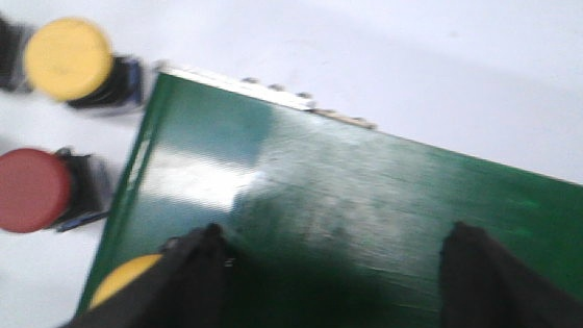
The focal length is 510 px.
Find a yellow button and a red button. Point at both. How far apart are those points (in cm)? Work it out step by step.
Yellow button: at (68, 59), depth ≈ 23.8 cm
Red button: at (35, 184), depth ≈ 23.1 cm
Gap across the image ≈ 5.8 cm
Depth gap = 23.8 - 23.1 = 0.7 cm
Distance = √(gap across the image² + depth gap²) = √(5.8² + 0.7²) = 5.8 cm
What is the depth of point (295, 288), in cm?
24.1
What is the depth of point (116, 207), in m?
0.238
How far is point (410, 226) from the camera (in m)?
0.249
